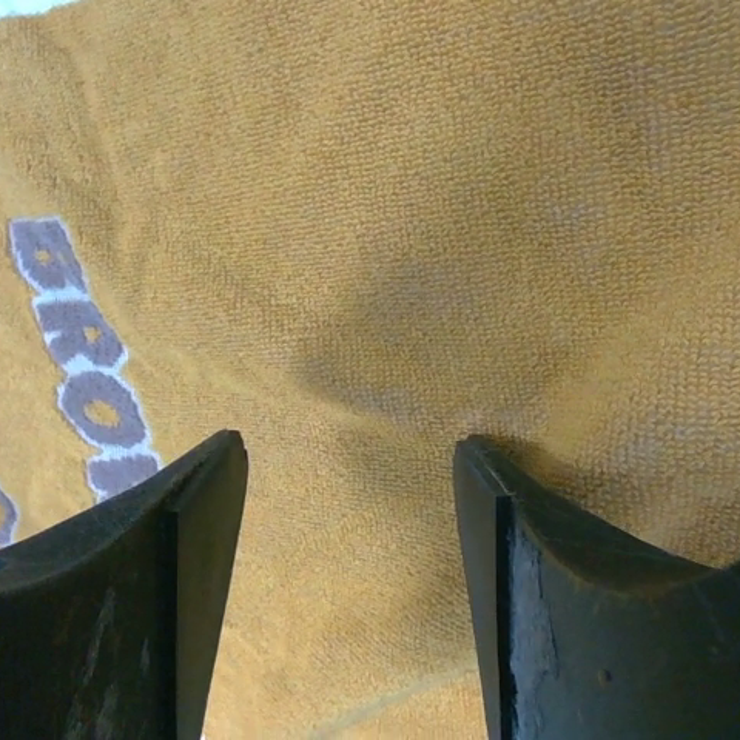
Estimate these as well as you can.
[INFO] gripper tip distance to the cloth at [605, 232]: 7 centimeters
